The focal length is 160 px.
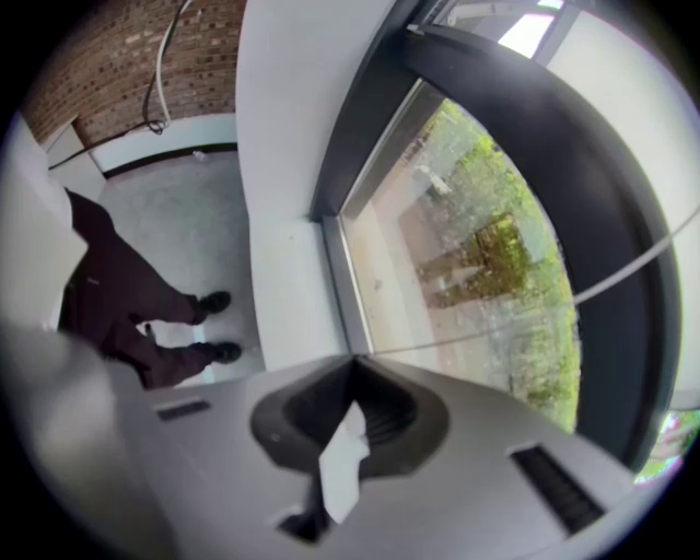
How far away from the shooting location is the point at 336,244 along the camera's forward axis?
2.149ft

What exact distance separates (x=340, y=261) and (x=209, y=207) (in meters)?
1.094

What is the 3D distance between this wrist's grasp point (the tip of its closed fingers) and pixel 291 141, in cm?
50.9

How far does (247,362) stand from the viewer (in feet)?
2.399

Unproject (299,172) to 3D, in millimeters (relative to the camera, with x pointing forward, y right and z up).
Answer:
(466, -176, 332)

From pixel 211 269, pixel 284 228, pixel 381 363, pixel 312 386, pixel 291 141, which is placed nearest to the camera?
pixel 312 386

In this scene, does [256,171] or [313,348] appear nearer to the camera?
[256,171]

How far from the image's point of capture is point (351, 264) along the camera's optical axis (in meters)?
0.651

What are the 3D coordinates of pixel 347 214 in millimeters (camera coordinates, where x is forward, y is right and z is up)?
(697, -29, 265)

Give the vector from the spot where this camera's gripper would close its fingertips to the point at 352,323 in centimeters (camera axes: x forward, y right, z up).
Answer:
(47.1, 0.3, -12.0)

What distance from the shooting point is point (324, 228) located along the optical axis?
0.668m

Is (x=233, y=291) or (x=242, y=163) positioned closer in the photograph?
(x=242, y=163)

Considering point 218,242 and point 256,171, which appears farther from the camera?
point 218,242

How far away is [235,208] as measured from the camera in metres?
0.955

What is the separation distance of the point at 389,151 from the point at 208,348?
3.613 feet

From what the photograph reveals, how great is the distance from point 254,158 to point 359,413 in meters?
0.907

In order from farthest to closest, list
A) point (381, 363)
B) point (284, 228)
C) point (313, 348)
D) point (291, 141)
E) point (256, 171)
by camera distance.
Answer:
point (284, 228)
point (313, 348)
point (256, 171)
point (291, 141)
point (381, 363)

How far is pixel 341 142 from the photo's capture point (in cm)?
37.3

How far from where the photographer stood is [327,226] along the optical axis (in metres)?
0.670

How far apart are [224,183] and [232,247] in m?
0.604

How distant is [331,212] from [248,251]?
0.614 metres

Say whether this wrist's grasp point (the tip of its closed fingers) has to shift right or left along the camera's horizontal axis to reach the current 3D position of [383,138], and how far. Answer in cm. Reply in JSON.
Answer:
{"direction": "right", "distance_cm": 8.8}

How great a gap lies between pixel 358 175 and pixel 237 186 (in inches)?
42.70

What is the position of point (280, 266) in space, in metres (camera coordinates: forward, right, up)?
(0.588, -0.276, 0.033)

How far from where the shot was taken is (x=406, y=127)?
0.341 meters

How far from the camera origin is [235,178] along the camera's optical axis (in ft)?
3.344

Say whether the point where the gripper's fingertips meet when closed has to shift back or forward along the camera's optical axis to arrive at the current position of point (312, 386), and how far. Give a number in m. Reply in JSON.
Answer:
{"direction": "back", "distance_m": 0.036}
